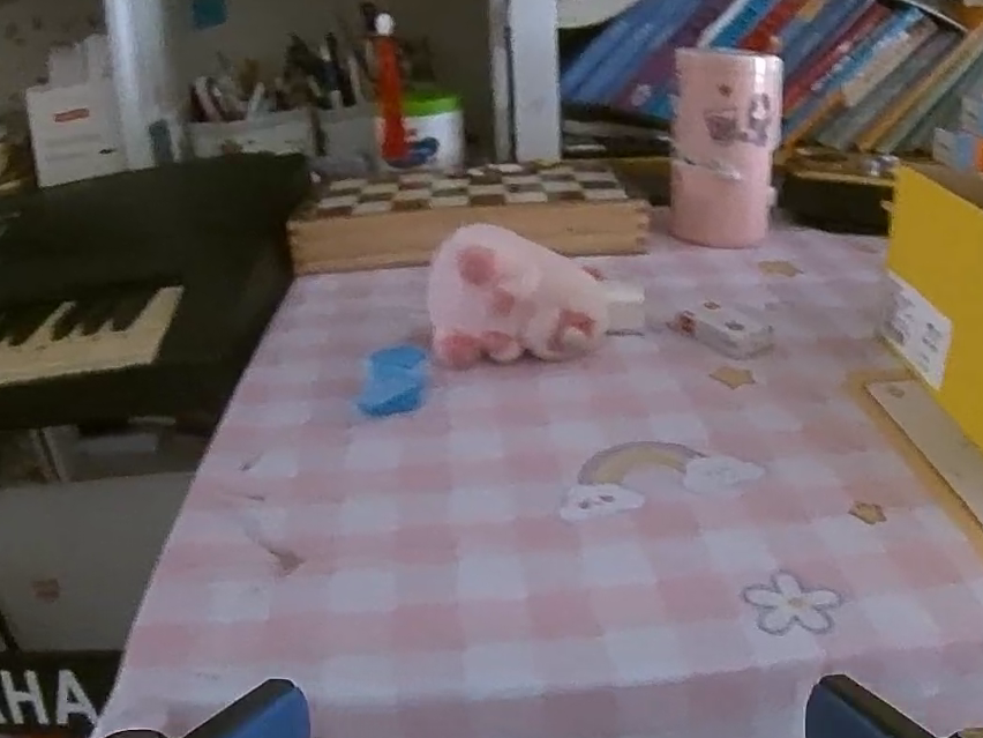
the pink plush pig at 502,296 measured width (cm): 7.1
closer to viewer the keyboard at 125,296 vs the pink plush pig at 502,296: pink plush pig
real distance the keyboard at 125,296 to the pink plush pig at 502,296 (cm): 32.5
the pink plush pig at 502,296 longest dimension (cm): 10.2
